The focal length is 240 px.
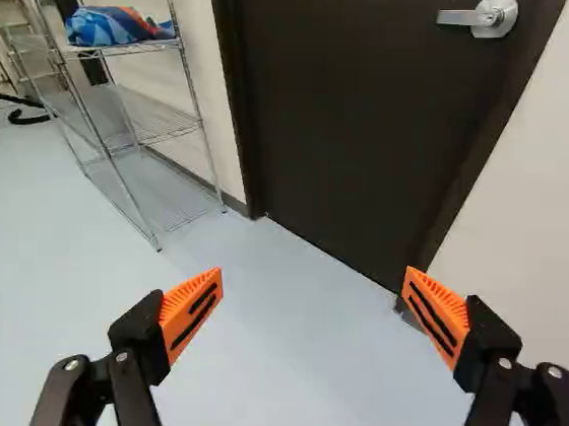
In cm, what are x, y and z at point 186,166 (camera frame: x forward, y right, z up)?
(161.5, -62.1, 29.1)

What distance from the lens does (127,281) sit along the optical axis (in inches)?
41.67

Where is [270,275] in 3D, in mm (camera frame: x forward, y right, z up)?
(1031, -57, -267)

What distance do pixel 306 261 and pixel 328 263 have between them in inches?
3.96

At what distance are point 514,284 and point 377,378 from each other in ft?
1.565

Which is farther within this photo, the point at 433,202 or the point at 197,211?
the point at 197,211

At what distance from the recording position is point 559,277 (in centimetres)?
50.0

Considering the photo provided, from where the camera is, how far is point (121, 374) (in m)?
0.099

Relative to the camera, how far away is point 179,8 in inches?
35.83

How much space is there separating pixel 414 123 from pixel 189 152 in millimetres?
1244

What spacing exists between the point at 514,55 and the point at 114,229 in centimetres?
163.1

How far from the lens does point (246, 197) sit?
123.9 cm

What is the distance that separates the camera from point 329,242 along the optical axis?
1124mm

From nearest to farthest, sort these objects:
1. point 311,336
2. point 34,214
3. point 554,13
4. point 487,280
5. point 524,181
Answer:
1. point 554,13
2. point 524,181
3. point 487,280
4. point 311,336
5. point 34,214

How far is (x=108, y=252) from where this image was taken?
3.923 feet

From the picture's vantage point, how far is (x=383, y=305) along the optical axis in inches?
35.11

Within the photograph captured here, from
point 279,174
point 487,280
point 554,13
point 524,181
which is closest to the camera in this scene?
point 554,13

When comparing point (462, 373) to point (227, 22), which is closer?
point (462, 373)

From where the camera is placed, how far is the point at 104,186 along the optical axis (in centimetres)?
164.5

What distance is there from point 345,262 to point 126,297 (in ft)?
2.992

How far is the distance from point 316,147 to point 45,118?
3.429 m

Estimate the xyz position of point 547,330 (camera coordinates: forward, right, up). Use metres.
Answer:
(0.569, 0.707, -0.317)

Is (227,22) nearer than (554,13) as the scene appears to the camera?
No
